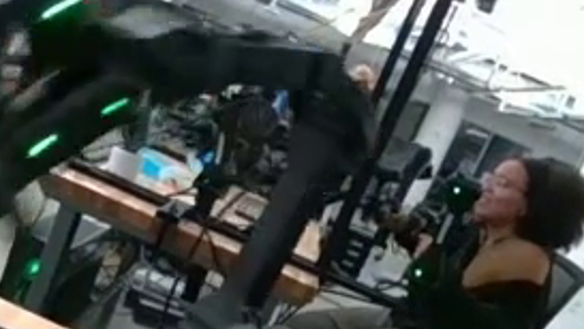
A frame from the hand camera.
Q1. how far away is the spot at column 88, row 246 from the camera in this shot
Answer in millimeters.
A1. 2163 millimeters

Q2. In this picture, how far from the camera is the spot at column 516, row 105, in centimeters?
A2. 523.0 centimeters

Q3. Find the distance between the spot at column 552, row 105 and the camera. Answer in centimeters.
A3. 518.7 centimeters

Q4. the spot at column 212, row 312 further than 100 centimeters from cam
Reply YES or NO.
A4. NO

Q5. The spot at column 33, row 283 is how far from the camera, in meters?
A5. 1.952 meters

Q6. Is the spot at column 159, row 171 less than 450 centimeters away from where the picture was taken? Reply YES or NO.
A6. YES

